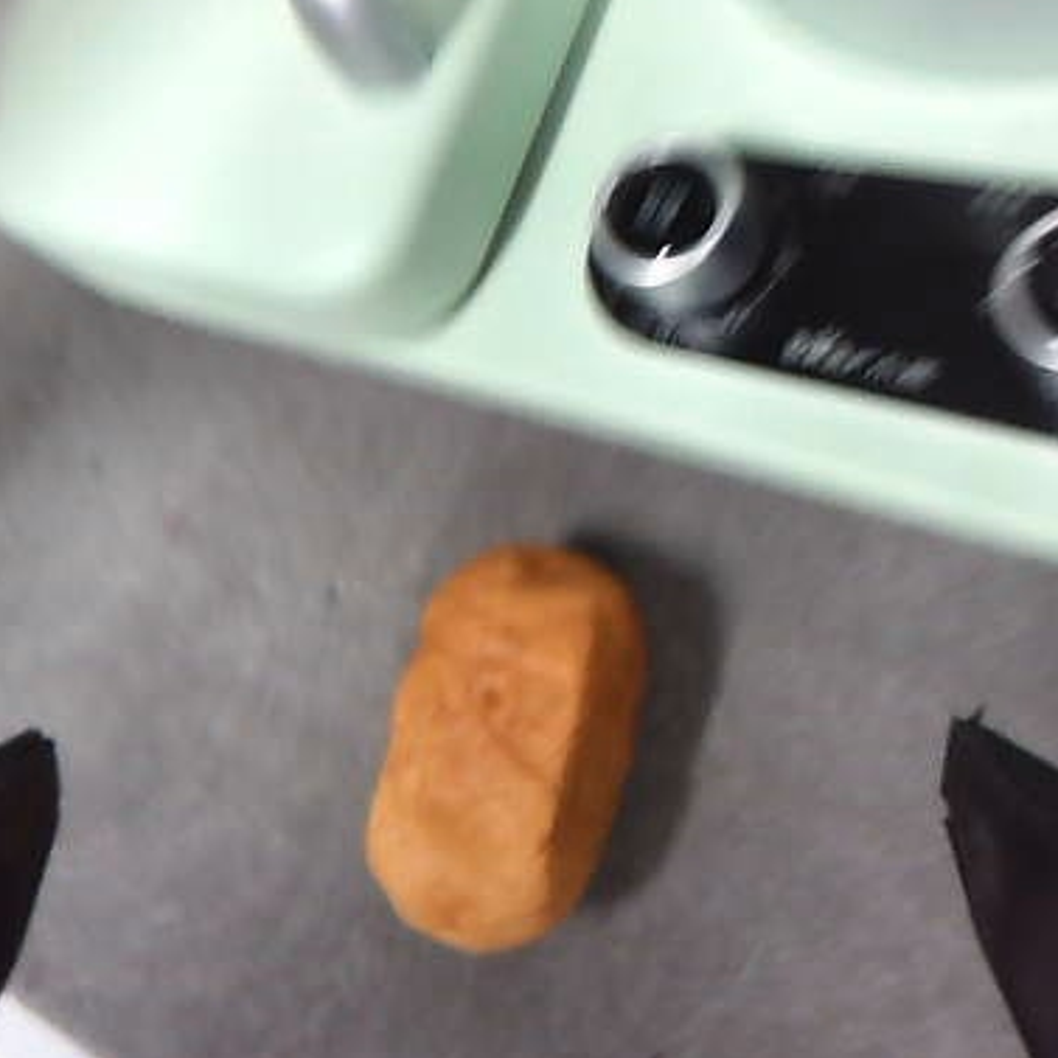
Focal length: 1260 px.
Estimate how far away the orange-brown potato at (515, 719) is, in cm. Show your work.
Real span ≈ 9.3 cm
Opposite edges: (458, 948), (558, 548)
Span in the image = √((558 - 458)² + (948 - 548)²) = 412 px
Distance = focal length · real span / span in the image = 1260 · 9.3 / 412 = 28.4 cm
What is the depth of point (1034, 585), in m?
0.281
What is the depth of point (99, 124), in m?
0.343
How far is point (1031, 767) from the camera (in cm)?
10.9
